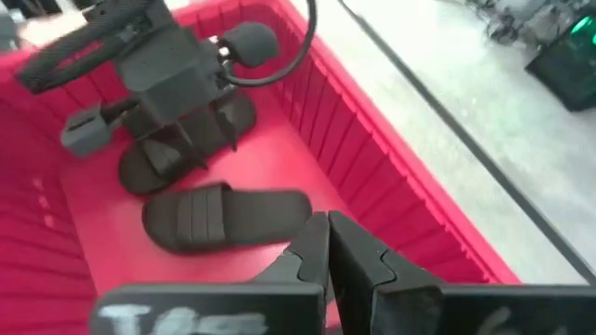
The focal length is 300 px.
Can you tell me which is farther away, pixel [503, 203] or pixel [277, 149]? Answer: Pixel [503, 203]
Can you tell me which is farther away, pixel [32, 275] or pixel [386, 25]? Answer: Pixel [386, 25]
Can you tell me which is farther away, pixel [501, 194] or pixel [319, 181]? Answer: Pixel [501, 194]
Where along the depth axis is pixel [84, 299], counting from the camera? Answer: 0.387 metres
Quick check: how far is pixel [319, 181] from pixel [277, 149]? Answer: 0.098 metres
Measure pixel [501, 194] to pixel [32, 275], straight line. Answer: 1.900 metres
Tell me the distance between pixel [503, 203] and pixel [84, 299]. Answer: 1.825 metres
